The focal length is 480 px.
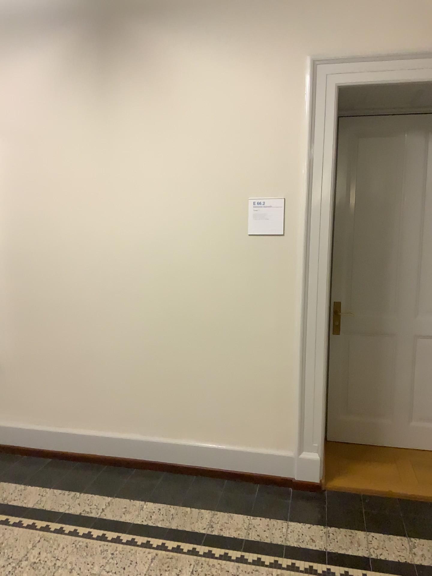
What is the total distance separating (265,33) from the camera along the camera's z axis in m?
2.71

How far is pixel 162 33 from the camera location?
2.85m

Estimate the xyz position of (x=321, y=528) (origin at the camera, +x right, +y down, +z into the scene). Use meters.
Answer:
(0.55, 1.28, 2.48)

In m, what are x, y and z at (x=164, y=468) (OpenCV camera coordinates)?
(-0.33, 1.20, 3.09)

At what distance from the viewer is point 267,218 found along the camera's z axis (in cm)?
282

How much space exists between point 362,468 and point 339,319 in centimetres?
98

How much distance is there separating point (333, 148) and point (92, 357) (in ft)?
6.57

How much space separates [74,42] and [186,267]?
1.56 meters

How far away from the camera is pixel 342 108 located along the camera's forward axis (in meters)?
3.05

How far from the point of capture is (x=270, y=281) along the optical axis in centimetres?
286

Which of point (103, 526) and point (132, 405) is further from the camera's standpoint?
point (132, 405)

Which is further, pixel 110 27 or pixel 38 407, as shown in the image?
pixel 38 407

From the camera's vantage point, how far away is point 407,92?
275cm

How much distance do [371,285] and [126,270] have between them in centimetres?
168

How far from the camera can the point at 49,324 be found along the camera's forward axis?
323 cm

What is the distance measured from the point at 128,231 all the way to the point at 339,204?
1463 mm

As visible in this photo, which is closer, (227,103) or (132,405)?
(227,103)

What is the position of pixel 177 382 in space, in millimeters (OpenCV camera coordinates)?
(-239, 645, 3070)

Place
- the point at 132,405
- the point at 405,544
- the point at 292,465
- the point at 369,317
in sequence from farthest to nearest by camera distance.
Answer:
the point at 369,317 → the point at 132,405 → the point at 292,465 → the point at 405,544

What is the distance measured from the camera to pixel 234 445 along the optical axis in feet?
9.88

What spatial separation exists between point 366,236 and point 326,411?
1.22 metres

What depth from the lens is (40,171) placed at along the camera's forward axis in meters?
3.13

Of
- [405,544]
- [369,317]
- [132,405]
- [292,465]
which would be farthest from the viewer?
[369,317]
